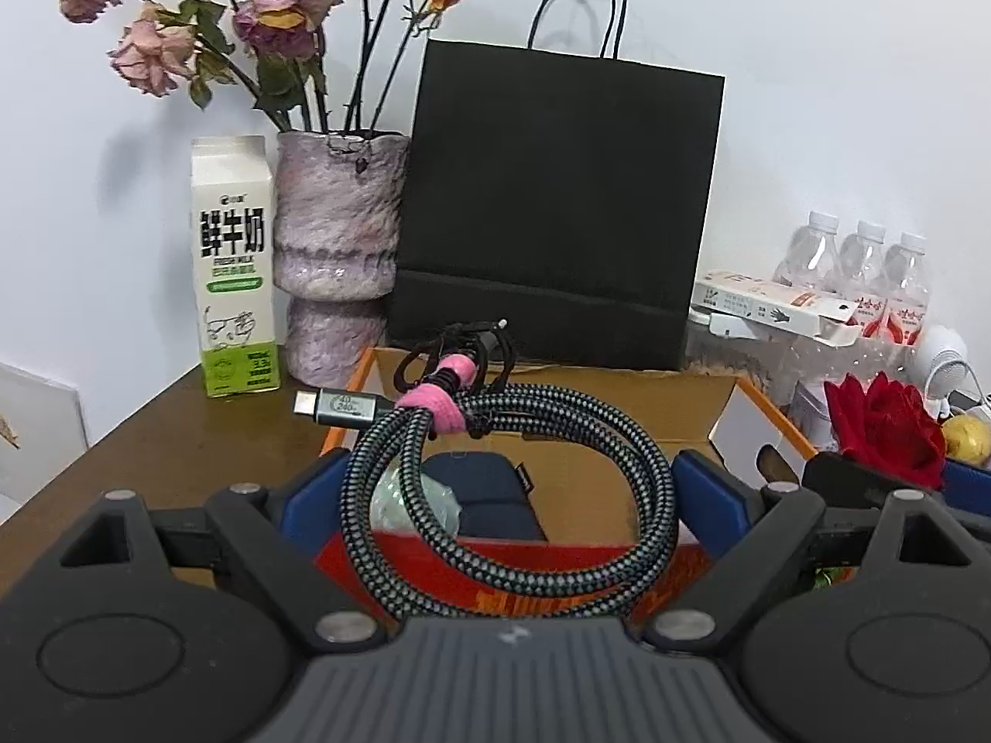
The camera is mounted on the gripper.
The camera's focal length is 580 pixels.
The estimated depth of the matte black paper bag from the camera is 18.4 in.
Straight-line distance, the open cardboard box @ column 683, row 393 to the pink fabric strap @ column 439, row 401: 14.7 in.
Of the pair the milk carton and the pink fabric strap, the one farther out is the milk carton.
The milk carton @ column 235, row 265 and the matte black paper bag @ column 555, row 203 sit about 11.0 in from each other.
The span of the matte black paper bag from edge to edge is 9.9 in.
